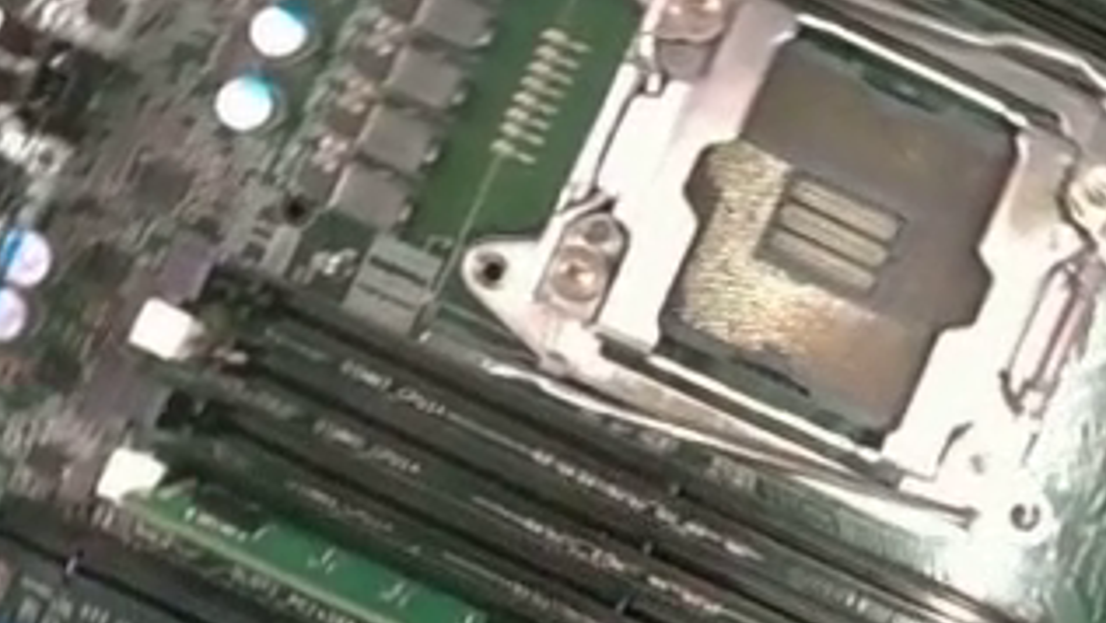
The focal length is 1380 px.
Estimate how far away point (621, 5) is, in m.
0.22
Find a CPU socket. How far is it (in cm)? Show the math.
Pixel: (820, 253)
Edges: (589, 142), (1088, 327)
Span in pixels = sqrt((1088 - 589)^2 + (327 - 142)^2) = 532 px
True span: about 8.5 cm
Depth = focal length * true span / span in pixels = 1380 * 8.5 / 532 = 22.0 cm
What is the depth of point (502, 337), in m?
0.22
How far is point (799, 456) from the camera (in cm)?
22.1
